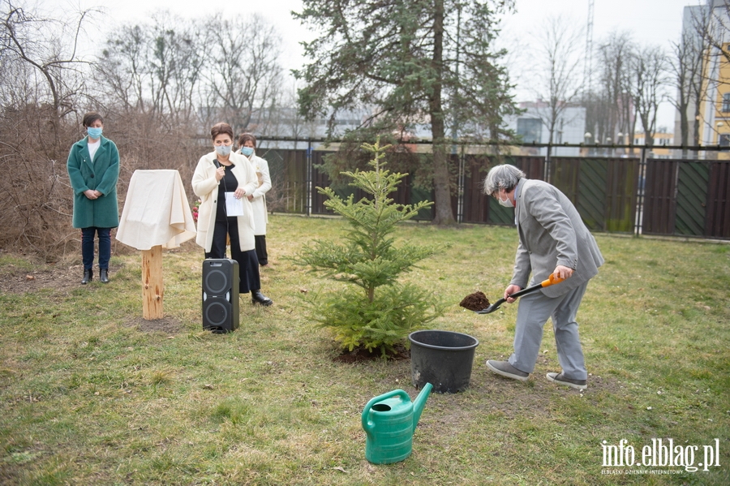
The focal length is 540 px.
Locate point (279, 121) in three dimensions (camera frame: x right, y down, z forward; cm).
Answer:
(-537, -764, 3419)

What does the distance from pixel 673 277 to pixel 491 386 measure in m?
6.33

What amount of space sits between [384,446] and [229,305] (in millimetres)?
2795

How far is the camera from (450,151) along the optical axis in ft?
47.9

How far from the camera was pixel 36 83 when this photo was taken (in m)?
8.64

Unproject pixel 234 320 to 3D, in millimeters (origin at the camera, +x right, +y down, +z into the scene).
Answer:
(-1316, 787, 5508)

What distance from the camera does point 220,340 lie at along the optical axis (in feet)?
17.2

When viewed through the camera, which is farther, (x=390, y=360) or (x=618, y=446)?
(x=390, y=360)

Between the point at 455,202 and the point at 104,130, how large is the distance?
387 inches

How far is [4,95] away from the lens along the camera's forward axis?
8391mm

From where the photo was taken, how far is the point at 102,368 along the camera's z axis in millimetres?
4406

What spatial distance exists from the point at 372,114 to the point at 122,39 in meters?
18.8

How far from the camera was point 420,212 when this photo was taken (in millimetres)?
16297

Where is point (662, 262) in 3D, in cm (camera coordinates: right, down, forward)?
(567, 37, 1039)

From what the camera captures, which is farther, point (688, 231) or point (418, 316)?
point (688, 231)

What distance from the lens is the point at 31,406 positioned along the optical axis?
12.0ft

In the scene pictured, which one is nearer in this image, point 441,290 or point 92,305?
point 92,305

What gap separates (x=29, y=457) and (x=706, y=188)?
49.9ft

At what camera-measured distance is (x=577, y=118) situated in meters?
50.8

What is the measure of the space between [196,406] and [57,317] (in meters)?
2.82

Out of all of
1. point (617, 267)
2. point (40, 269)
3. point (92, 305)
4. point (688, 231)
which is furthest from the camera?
point (688, 231)

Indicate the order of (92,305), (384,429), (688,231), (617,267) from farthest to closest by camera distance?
1. (688,231)
2. (617,267)
3. (92,305)
4. (384,429)

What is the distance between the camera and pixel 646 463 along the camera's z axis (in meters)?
3.23
